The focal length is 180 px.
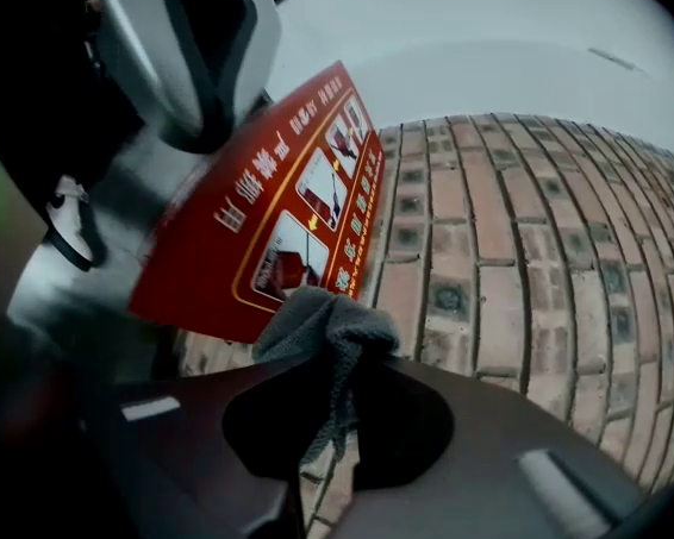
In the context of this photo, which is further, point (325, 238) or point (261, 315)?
point (325, 238)

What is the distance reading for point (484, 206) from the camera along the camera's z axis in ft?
0.665

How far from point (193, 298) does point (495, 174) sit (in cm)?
39.2

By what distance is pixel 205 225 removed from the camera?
0.259 ft

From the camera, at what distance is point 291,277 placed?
13.0cm

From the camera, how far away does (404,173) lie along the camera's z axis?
0.301 m

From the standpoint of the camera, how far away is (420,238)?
0.232m

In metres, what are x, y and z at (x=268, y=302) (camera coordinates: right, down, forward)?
(-0.045, 0.022, 0.114)

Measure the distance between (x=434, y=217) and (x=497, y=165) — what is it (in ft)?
0.536

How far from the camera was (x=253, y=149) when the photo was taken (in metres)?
0.099

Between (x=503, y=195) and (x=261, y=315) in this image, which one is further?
(x=503, y=195)

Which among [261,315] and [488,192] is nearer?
[261,315]

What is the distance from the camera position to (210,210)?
0.080 m

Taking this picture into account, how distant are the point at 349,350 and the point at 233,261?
3.20 inches

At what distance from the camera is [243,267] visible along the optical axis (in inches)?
3.95

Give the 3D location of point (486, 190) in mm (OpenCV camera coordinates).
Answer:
(225, -118, 208)

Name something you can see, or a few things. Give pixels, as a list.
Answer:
- grey cloth (325, 327)
